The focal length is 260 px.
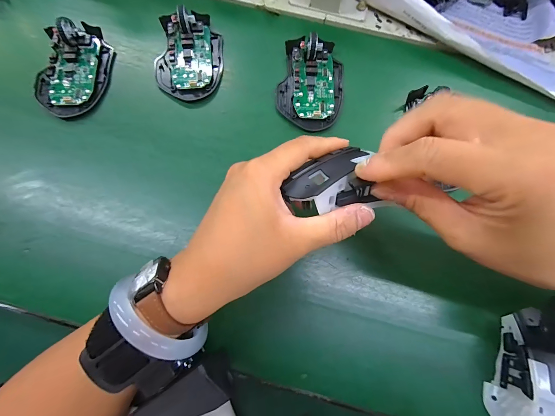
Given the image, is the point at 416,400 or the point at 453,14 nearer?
the point at 416,400

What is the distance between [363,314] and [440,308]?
0.072 m

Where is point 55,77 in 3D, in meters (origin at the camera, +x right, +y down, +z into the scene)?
(-0.236, -0.139, 0.275)

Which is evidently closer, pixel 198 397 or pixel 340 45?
pixel 198 397

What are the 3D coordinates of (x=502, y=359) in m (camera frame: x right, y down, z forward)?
(0.193, 0.131, 0.222)

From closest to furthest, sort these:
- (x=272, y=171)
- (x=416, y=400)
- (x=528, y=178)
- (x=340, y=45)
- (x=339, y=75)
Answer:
(x=528, y=178) < (x=272, y=171) < (x=416, y=400) < (x=339, y=75) < (x=340, y=45)

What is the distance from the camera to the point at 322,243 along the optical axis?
0.504 feet

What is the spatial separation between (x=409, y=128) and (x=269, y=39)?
0.864ft

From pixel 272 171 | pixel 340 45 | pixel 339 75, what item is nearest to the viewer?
pixel 272 171

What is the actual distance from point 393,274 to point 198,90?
0.915 feet

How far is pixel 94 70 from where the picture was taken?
0.283 meters

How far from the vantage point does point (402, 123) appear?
0.137 m

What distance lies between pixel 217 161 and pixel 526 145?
0.234 m

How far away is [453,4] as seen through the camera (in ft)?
1.074

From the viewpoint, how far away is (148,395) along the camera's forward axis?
162 mm

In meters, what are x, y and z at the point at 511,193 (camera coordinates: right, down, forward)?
(0.093, -0.006, 0.103)

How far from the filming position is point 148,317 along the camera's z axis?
0.473ft

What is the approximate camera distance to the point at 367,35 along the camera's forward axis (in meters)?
0.329

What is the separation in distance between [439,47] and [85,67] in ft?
1.339

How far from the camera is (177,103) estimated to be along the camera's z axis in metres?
0.283

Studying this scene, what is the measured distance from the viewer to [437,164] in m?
0.113

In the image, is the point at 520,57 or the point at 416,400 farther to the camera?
the point at 520,57

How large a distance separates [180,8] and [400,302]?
1.228 ft
